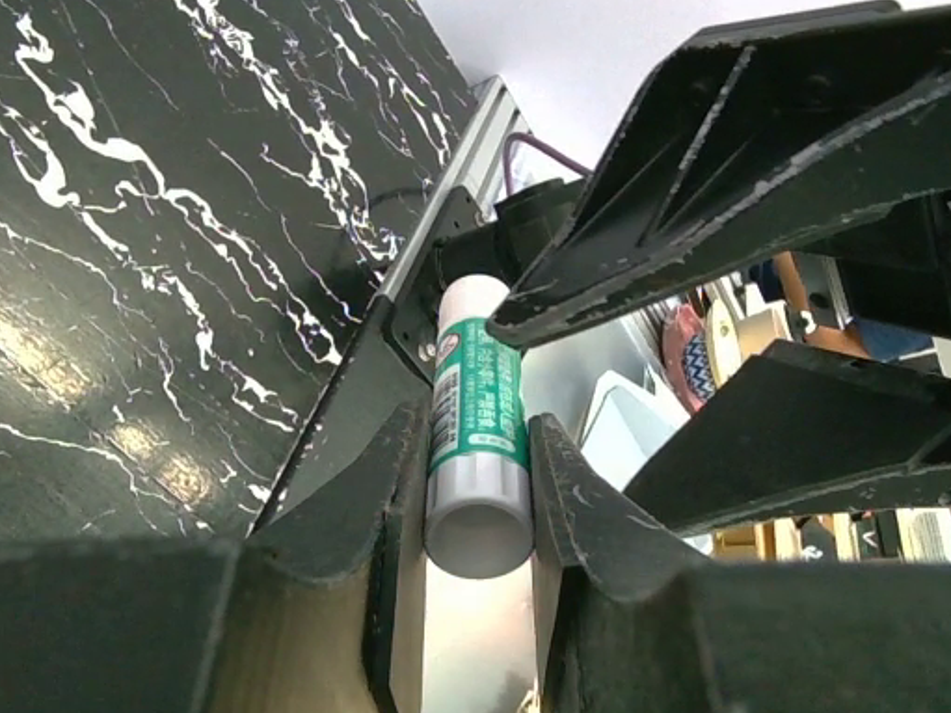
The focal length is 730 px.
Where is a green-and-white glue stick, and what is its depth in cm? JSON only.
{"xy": [479, 416], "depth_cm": 13.5}
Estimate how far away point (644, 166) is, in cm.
16.3
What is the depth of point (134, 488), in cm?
32.5
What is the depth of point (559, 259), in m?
0.153
